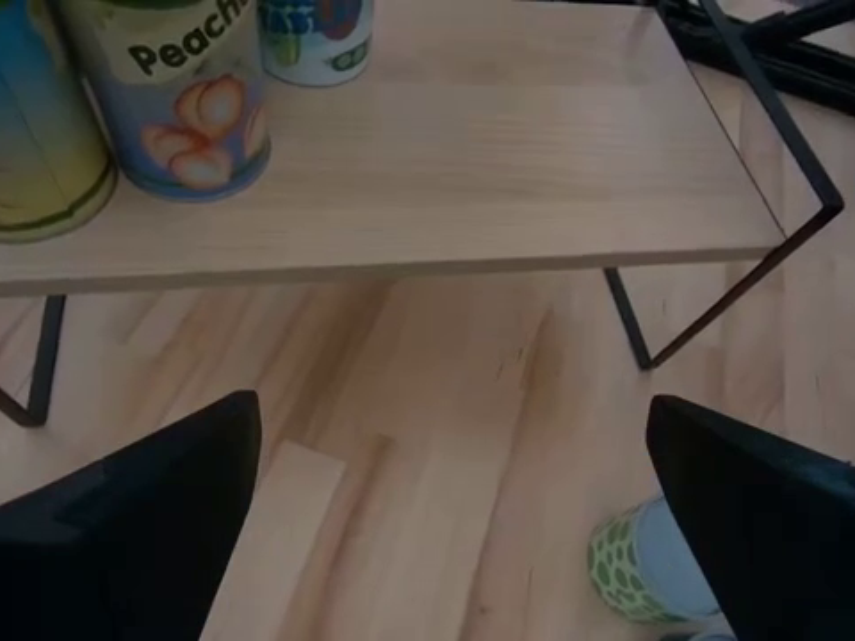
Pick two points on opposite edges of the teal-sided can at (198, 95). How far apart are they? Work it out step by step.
Actual span ≈ 6.1 cm
Edges: (98, 103), (264, 91)
Span in pixels = √((264 − 98)² + (103 − 91)²) = 166 px
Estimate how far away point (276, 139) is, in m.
0.276
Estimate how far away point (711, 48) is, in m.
0.589
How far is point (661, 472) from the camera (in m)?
0.104
